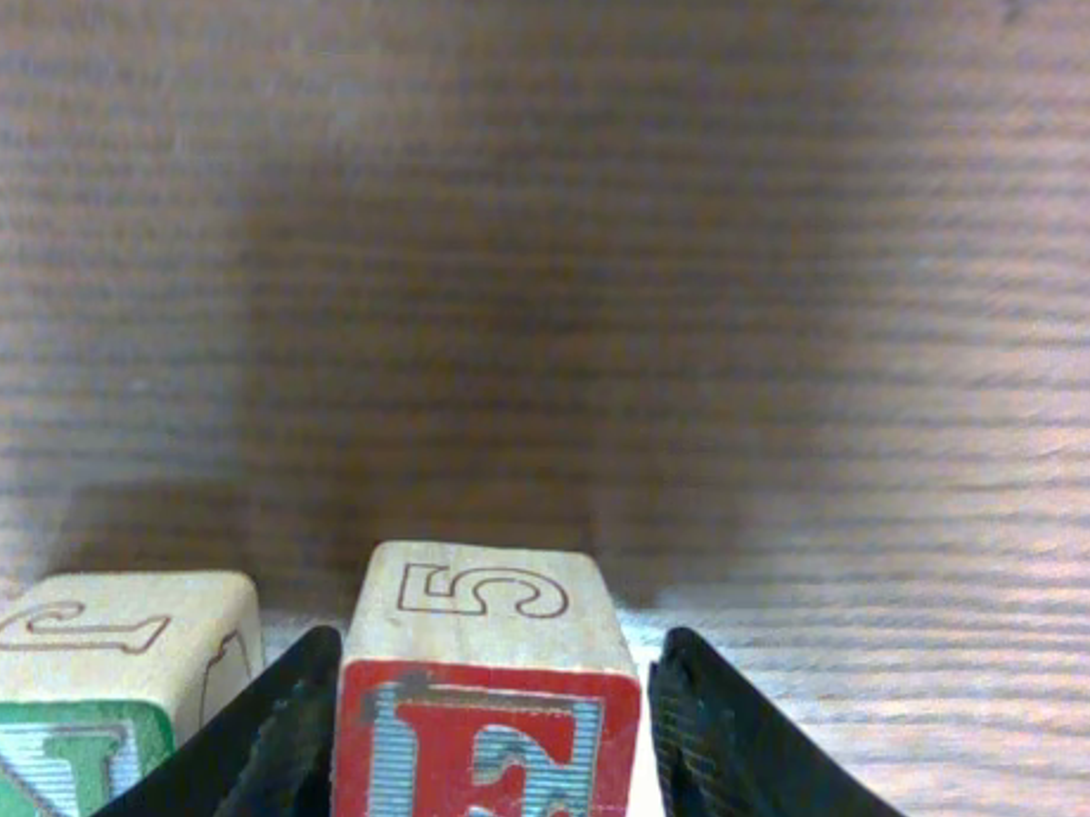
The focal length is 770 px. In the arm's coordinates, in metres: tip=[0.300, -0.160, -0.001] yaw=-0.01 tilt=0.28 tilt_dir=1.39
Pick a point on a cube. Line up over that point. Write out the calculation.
Cube: at (491, 685)
Where the gripper would land: (486, 673)
Offset right in the picture ≈ 0.000 m
Offset up in the picture ≈ 0.010 m
Picture right, in the arm's axes = (cos(yaw), sin(yaw)) = (cos(-0.01), sin(-0.01)) = (1.000, -0.010)
Picture up, in the arm's axes = (-sin(yaw), cos(yaw)) = (0.010, 1.000)
Move = offset right × picture right + offset up × picture up = 0.000 × (1.000, -0.010) + 0.010 × (0.010, 1.000) = (0.000, 0.010) m
Goal = tip + move = (0.300, -0.160) + (0.000, 0.010) = (0.300, -0.150) m
Distance to move = √(0.000² + 0.010²) = 0.010 m
Already lined up (within 0.02 m)? 0.010 < 0.02, so yes
